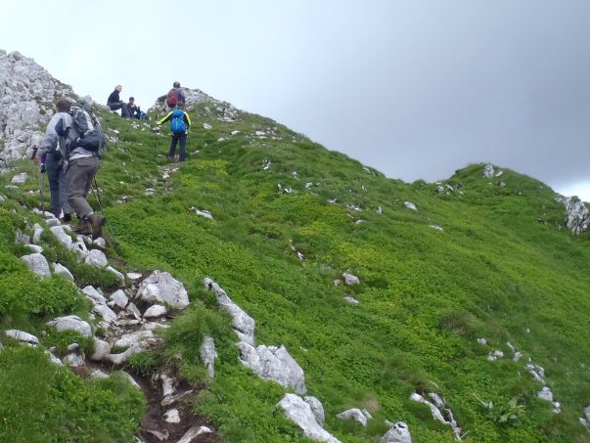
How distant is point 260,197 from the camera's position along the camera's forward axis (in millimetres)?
26892

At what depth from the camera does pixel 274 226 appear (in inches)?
897

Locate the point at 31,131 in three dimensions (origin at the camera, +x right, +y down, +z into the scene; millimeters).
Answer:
(-13715, -4699, 28875)

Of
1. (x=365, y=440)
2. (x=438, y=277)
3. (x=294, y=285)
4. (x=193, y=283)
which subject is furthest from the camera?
(x=438, y=277)

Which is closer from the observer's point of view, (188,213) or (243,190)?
(188,213)

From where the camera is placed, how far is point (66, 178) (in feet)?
50.7

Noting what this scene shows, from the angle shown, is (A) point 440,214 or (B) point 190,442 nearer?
(B) point 190,442

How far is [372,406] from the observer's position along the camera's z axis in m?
12.4

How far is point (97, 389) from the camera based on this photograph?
7846 mm

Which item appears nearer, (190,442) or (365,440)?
(190,442)

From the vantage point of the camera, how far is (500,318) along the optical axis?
68.4 feet

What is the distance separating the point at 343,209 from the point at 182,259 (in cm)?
1129

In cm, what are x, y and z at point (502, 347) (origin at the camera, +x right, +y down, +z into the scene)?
(630, 388, 1804)

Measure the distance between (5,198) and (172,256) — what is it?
4.84 meters

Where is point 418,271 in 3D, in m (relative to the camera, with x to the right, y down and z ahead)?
(4.56, 1.88, 21.82)

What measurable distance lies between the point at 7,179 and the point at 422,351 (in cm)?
1487

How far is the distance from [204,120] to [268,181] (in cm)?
1956

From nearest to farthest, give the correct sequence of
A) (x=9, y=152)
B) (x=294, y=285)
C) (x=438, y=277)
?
(x=294, y=285)
(x=438, y=277)
(x=9, y=152)

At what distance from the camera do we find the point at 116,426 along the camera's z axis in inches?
296

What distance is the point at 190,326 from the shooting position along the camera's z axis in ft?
33.1

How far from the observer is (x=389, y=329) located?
17.1 meters

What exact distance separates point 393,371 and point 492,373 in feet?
12.1

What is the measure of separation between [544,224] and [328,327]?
91.1 ft
